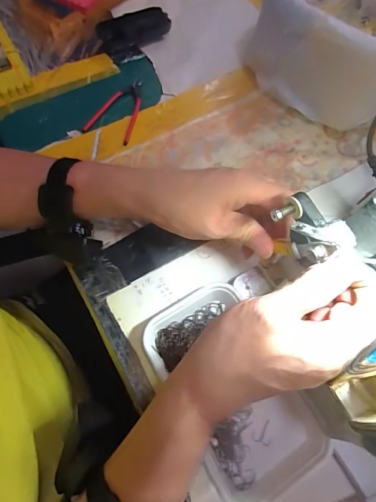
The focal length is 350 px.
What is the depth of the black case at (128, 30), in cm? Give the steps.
Edge pixels: (97, 38), (171, 20)
True span parallel to the image plane ≈ 12.3 cm
Span in the image = √((171 - 97)² + (38 - 20)²) = 76 px
Depth = focal length × true span / span in the image = 350 × 12.3 / 76 = 56.6 cm
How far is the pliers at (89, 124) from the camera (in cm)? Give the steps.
Edge pixels: (80, 132), (141, 83)
True span parallel to the image plane ≈ 11.0 cm
Span in the image = √((141 - 80)² + (132 - 83)²) = 78 px
Depth = focal length × true span / span in the image = 350 × 11.0 / 78 = 49.4 cm
